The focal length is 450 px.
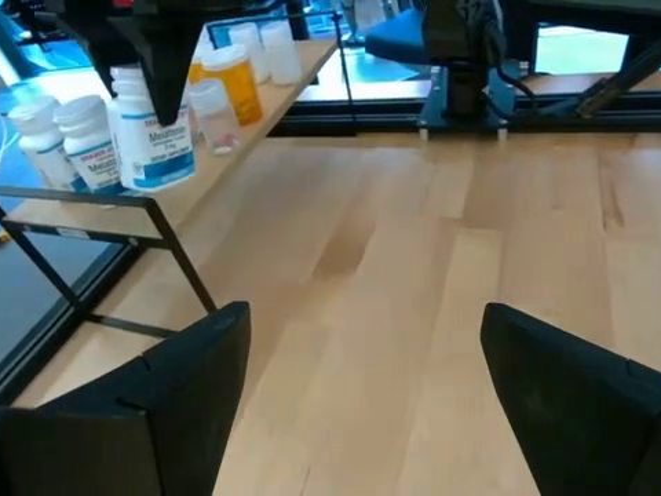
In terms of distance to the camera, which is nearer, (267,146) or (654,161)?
(654,161)

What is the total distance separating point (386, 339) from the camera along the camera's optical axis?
407 millimetres

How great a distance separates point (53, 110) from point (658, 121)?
0.664 metres

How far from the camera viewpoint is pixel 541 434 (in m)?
0.081

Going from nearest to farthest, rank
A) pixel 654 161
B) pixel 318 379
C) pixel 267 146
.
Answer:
pixel 318 379
pixel 654 161
pixel 267 146

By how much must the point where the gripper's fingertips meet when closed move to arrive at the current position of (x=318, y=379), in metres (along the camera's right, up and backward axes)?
(-0.019, -0.095, -0.280)

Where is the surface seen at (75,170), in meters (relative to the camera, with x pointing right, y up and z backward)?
(-0.226, 0.069, -0.390)

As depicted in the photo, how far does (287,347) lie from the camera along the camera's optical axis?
421 mm

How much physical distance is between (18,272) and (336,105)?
1.955m

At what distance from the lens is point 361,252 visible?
1.635 feet

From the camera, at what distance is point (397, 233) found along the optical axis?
0.510 metres

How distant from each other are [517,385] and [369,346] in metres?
0.320

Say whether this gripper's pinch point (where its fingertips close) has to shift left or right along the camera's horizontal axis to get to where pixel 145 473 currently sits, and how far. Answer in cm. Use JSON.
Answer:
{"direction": "left", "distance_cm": 3.5}

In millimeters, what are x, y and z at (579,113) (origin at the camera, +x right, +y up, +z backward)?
(318, 172, -571)

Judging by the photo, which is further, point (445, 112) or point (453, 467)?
point (445, 112)

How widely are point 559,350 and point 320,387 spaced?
32.7 centimetres

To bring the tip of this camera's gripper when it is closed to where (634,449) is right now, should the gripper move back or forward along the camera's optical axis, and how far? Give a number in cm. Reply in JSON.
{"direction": "back", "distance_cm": 5.0}

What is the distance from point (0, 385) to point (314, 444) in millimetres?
324

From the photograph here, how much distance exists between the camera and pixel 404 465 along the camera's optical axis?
32.3 centimetres

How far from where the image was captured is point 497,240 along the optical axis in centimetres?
47.2

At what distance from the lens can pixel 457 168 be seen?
0.578 meters

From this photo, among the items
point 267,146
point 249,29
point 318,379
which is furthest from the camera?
point 267,146

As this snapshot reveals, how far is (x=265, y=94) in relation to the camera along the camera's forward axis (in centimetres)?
49.8

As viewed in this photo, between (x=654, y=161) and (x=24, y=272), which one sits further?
(x=24, y=272)

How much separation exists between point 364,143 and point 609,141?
32.0 centimetres

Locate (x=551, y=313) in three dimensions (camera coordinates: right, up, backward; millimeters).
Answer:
(195, -58, -394)

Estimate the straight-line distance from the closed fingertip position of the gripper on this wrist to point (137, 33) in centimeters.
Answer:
24.6
